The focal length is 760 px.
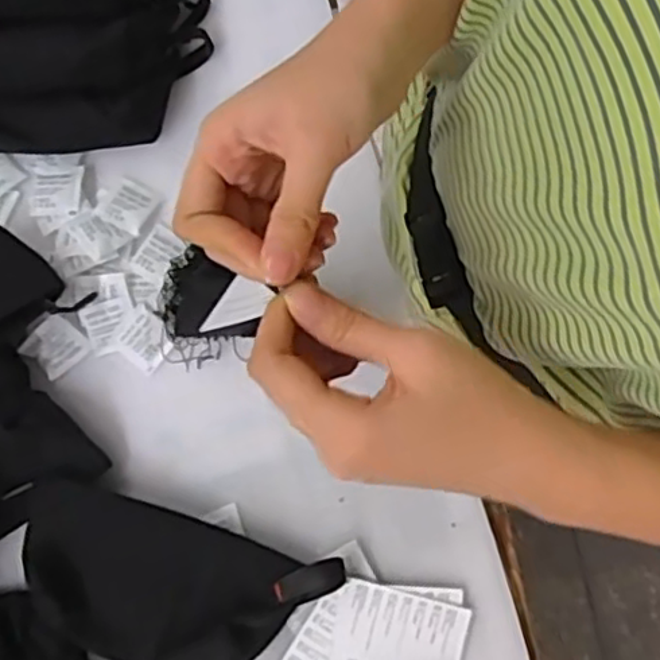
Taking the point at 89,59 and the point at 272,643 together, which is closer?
the point at 89,59

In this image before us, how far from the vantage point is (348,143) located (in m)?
0.29

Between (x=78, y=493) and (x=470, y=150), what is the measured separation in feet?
1.28

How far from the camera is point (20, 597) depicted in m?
0.58

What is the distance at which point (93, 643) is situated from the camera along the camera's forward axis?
551 mm

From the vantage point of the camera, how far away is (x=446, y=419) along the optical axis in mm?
285

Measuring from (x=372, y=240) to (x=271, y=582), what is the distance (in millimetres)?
252

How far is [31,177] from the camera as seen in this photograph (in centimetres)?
59.1

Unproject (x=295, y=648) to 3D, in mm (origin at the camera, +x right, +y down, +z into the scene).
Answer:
(-23, 219, 586)

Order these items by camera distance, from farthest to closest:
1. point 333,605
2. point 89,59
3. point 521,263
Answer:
1. point 333,605
2. point 89,59
3. point 521,263

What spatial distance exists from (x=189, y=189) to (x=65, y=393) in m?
0.34

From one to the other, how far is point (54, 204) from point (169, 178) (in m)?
0.09

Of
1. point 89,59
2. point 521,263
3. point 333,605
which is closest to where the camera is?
point 521,263

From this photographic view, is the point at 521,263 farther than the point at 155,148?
No

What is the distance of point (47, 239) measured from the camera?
585 millimetres

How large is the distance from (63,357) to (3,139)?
0.18 metres

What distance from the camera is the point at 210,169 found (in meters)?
0.30

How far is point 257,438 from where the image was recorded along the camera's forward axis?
1.949 feet

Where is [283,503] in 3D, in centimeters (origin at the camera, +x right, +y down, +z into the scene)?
(-3.3, 12.2, 59.3)

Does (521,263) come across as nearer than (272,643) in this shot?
Yes

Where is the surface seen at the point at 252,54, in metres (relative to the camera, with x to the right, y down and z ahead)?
(-0.064, -0.231, 0.601)

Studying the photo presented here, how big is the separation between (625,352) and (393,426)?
0.278 ft

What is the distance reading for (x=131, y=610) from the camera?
0.56m
